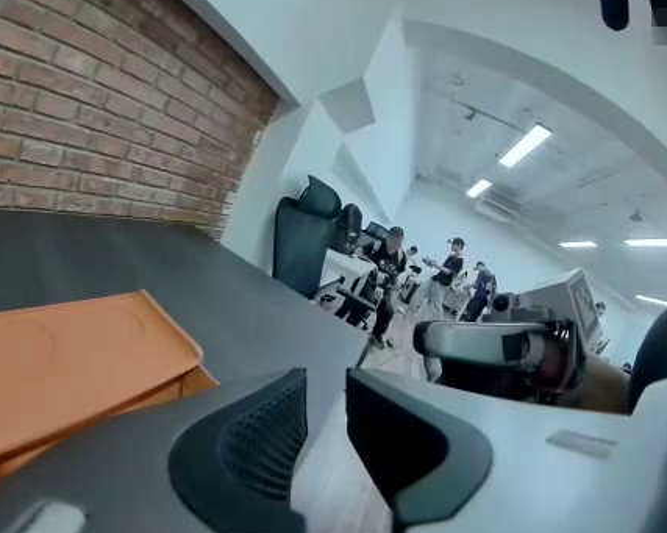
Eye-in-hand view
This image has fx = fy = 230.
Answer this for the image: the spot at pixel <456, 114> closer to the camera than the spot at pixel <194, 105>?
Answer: nope
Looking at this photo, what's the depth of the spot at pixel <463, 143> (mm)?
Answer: The spot at pixel <463, 143> has a depth from the camera of 3233 millimetres.
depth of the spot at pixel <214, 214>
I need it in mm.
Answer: Judging by eye, the spot at pixel <214, 214> is 962 millimetres from the camera.
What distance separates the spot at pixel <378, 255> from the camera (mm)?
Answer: The distance from the camera to the spot at pixel <378, 255> is 2455 millimetres.
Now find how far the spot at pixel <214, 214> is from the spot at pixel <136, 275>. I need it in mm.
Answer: Between the spot at pixel <136, 275> and the spot at pixel <214, 214>, the distance is 628 millimetres.
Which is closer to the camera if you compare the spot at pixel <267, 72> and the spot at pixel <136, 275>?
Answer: Looking at the spot at pixel <267, 72> and the spot at pixel <136, 275>, the camera sits closer to the spot at pixel <136, 275>.
